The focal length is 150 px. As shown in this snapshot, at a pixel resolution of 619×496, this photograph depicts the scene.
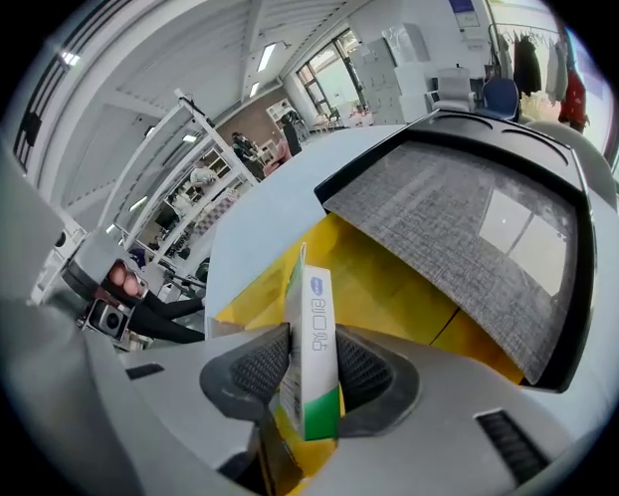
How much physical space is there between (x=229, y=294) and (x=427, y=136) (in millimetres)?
393

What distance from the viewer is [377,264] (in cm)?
16.7

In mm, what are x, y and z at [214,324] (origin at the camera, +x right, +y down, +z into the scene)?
(-118, 93, 156)

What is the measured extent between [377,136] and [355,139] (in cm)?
7.1

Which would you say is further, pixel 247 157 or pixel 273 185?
pixel 247 157

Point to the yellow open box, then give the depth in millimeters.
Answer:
(388, 285), 147 millimeters

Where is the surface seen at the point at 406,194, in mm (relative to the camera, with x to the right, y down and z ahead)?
(86, -48, 116)

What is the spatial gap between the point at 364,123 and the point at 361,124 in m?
0.097

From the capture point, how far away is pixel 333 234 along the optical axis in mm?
206

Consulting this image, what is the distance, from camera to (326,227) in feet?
0.651

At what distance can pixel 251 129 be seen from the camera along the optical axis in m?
4.216

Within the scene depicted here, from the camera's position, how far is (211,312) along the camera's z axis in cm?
26.6

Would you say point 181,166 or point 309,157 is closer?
point 309,157

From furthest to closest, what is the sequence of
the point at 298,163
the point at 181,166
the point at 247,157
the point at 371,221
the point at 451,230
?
the point at 247,157 > the point at 181,166 > the point at 298,163 > the point at 371,221 > the point at 451,230

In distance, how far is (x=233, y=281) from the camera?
0.936ft

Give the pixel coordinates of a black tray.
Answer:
(576, 293)

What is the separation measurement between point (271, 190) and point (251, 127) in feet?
18.724

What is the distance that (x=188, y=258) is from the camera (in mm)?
1703

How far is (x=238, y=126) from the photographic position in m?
4.012
